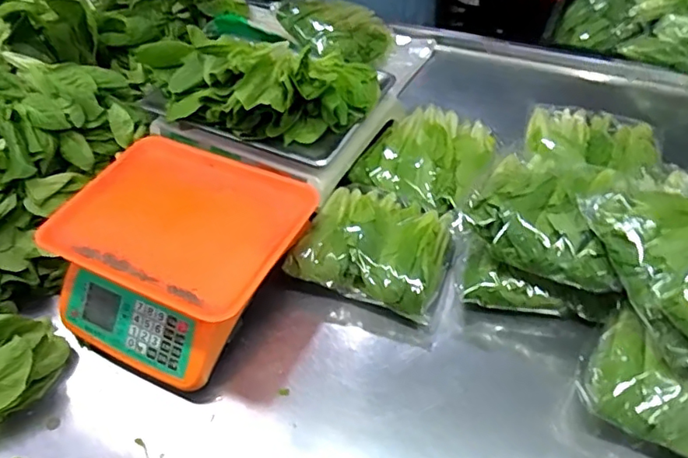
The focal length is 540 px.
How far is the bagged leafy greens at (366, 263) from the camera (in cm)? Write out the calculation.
Edges: (309, 224), (445, 275)
Actual size ≈ 19.7 cm
Size in pixels = √((445 − 309)² + (275 − 224)²) = 145 px
Distance = focal length × actual size ÷ size in pixels = 540 × 19.7 ÷ 145 = 73.4 cm
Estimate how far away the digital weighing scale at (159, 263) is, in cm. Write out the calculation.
Edges: (219, 155), (97, 348)
Actual size ≈ 30.4 cm
Size in pixels = √((219 − 97)² + (348 − 155)²) = 228 px
Distance = focal length × actual size ÷ size in pixels = 540 × 30.4 ÷ 228 = 72.0 cm
